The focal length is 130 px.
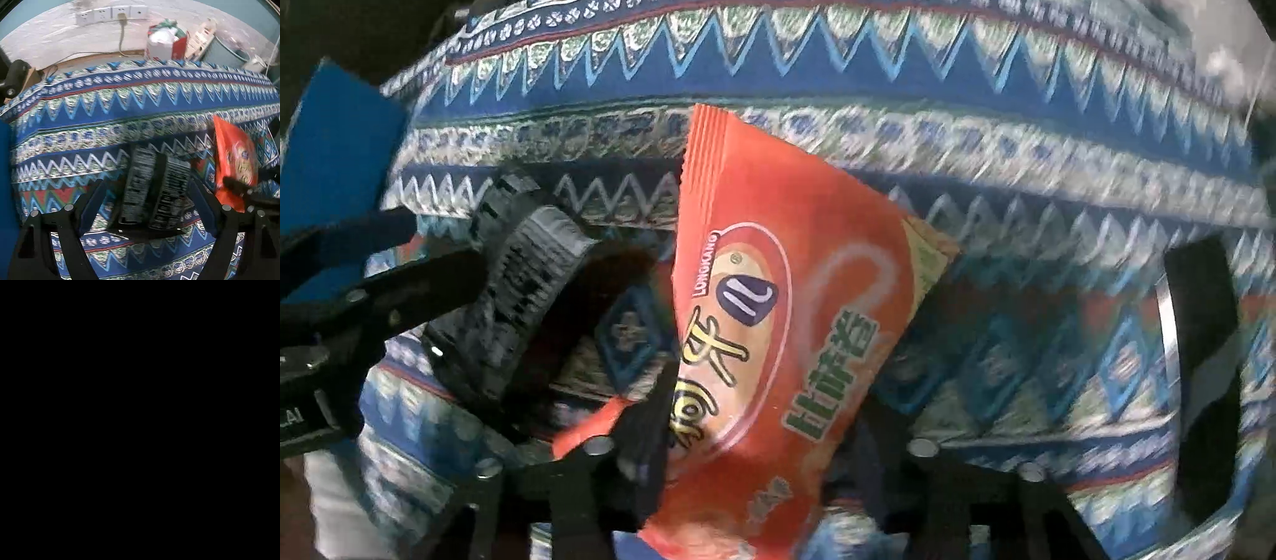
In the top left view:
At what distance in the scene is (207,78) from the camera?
0.631 ft

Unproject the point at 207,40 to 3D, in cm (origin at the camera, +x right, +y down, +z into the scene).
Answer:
(33.8, -52.1, 46.7)

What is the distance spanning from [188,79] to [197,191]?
173 millimetres

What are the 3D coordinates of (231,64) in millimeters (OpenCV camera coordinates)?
(457, -393, 473)

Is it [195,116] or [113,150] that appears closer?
[113,150]

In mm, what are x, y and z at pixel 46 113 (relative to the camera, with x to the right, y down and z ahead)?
(-129, -38, 145)

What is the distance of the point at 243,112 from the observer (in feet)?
0.65

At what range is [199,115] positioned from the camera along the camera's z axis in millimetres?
185

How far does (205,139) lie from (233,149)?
0.150 feet

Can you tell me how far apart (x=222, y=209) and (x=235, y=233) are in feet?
0.07

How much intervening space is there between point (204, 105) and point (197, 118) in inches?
1.16

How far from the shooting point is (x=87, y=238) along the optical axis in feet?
0.38

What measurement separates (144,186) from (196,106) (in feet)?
0.46

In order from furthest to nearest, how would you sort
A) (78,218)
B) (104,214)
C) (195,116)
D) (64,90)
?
1. (195,116)
2. (64,90)
3. (104,214)
4. (78,218)

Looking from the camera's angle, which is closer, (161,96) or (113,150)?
(113,150)

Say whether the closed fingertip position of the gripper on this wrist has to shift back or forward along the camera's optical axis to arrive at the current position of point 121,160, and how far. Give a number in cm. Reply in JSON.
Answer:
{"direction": "forward", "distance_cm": 2.6}

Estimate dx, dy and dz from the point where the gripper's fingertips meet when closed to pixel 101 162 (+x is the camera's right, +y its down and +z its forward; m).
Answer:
(-0.052, -0.013, 0.021)

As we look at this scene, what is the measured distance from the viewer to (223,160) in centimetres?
14.5

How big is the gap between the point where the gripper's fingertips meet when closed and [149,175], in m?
0.005

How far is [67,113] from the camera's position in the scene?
154 mm

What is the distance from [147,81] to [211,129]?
121 millimetres

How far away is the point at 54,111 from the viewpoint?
5.86 inches

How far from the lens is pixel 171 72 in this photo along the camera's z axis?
0.18 metres

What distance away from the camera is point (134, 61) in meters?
0.17

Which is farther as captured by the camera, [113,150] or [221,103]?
[221,103]

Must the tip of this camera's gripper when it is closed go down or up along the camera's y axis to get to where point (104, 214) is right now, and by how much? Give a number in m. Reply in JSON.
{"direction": "down", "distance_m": 0.046}

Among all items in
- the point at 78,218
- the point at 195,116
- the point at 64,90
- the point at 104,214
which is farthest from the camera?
the point at 195,116
